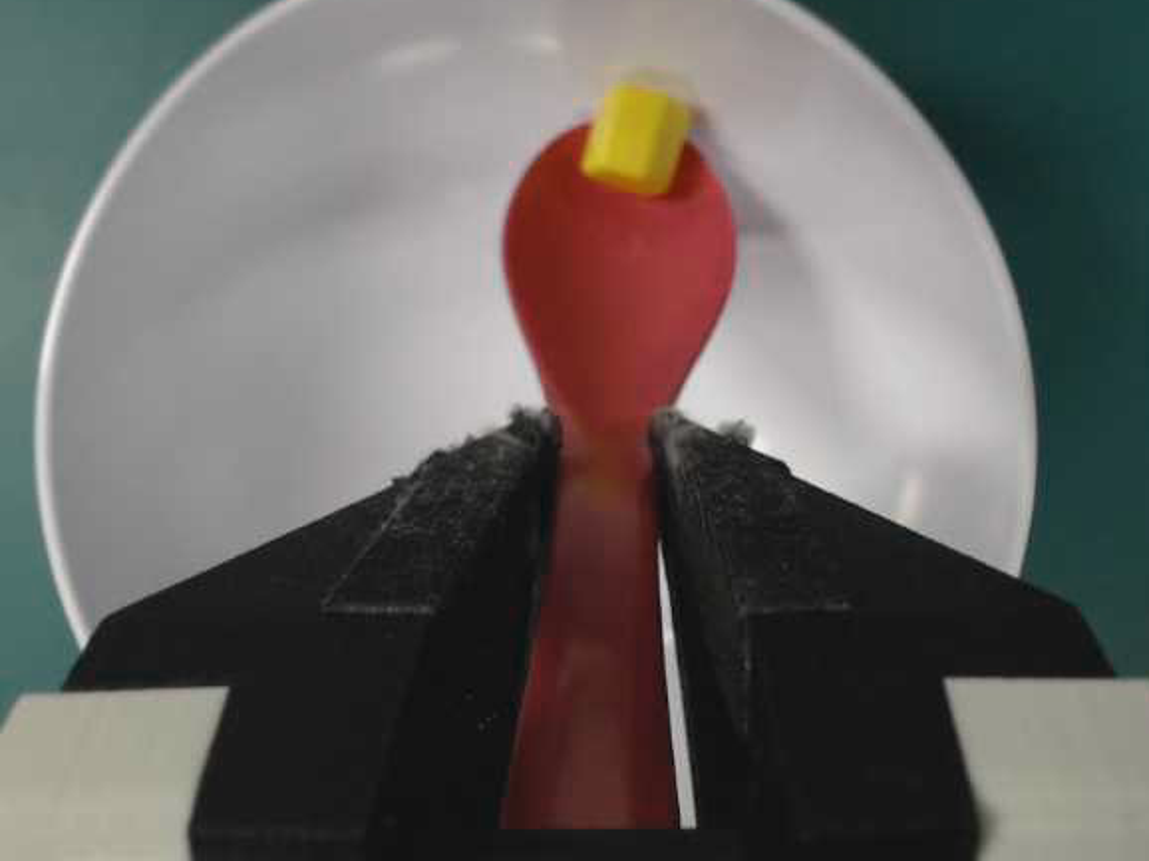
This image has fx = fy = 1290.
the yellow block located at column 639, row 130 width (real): 0.014 metres.
